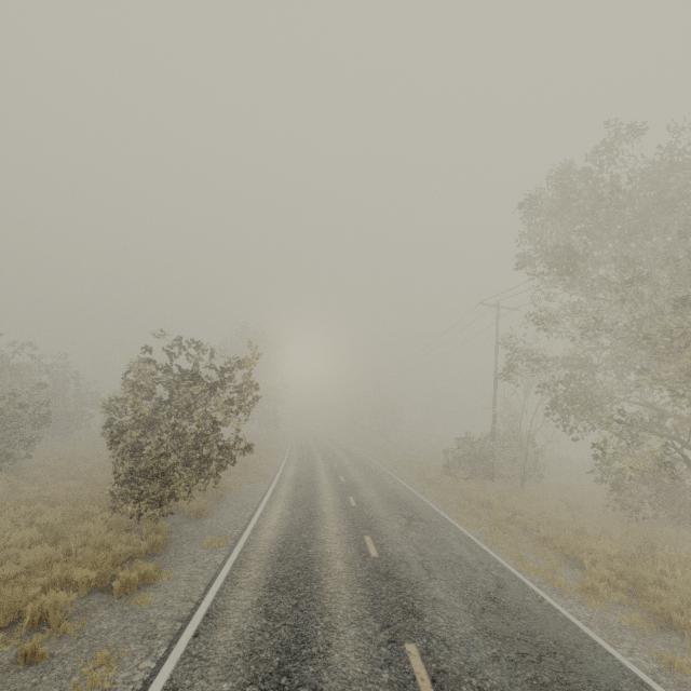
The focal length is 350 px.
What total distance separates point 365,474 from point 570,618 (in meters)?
15.2

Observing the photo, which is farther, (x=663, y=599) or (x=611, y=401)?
(x=611, y=401)

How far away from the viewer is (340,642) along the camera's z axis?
18.2 ft

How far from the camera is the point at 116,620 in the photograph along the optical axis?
6.21 m

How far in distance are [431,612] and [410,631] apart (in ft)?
2.70

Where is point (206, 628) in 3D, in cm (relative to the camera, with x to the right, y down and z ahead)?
(-235, 480, 585)

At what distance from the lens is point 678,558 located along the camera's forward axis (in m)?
9.81

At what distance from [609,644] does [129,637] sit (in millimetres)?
8535

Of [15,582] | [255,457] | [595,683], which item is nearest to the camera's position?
[595,683]

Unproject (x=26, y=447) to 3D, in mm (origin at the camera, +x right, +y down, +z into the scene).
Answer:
(-15064, 4817, 16312)

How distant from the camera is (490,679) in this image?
4977mm

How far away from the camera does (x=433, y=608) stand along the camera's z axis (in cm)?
675

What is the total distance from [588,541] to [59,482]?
2072 centimetres

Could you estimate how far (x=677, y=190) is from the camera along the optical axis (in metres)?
11.4

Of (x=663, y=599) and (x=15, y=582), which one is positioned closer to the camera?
(x=15, y=582)

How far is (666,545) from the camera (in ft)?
35.8

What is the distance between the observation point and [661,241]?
397 inches

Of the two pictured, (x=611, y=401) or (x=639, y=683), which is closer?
(x=639, y=683)

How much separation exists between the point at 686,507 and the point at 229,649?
18.7 meters

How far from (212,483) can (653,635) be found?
14.9 metres

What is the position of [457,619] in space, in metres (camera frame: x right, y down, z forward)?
(2.08, 5.10, 6.44)

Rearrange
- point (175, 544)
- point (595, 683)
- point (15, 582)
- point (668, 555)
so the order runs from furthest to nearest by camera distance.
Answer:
point (668, 555)
point (175, 544)
point (15, 582)
point (595, 683)

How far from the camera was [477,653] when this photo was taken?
5516 mm
